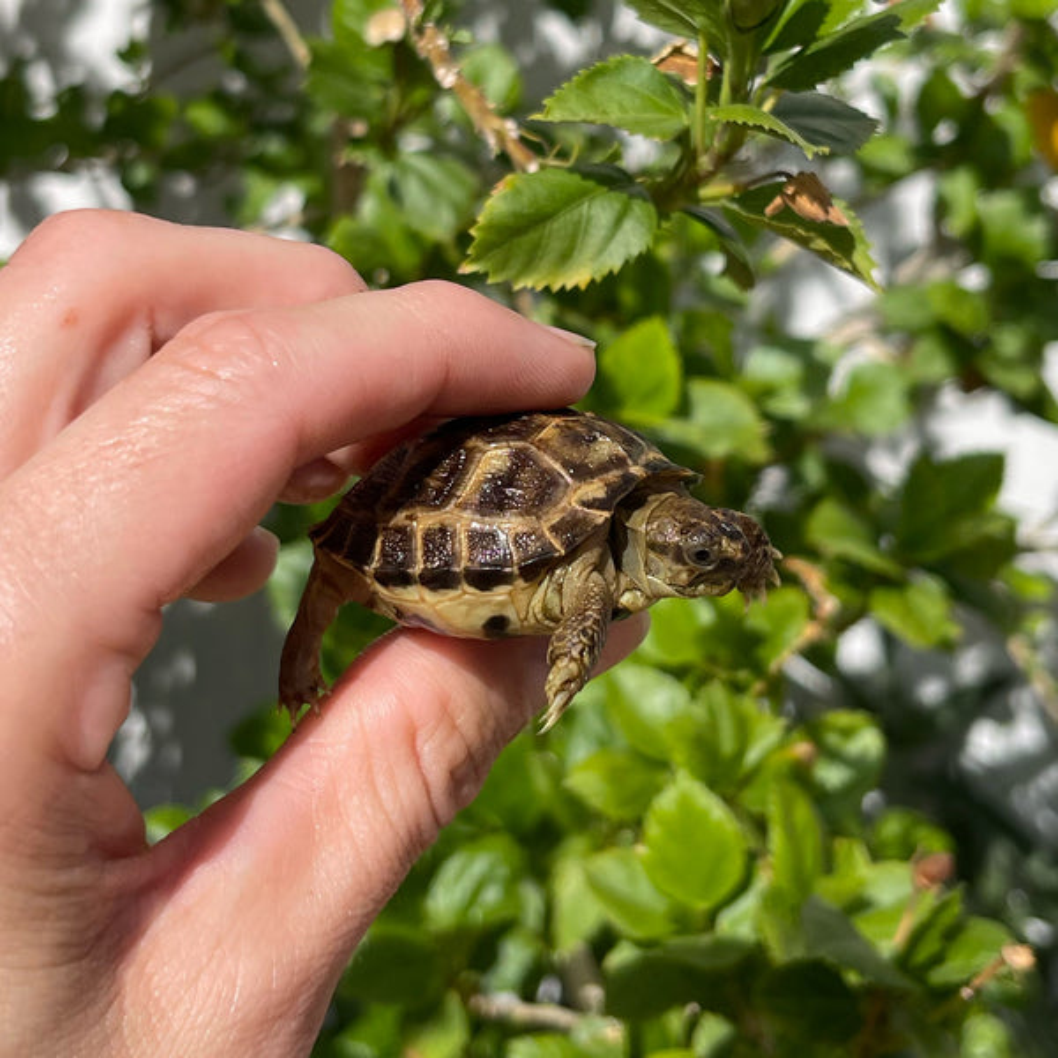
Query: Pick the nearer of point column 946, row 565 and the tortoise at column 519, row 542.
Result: the tortoise at column 519, row 542
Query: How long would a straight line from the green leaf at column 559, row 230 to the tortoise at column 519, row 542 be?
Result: 3.9 centimetres
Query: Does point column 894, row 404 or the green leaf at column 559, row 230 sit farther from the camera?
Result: point column 894, row 404
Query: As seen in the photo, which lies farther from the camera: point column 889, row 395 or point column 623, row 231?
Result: point column 889, row 395
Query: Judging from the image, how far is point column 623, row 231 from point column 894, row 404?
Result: 10.2 centimetres
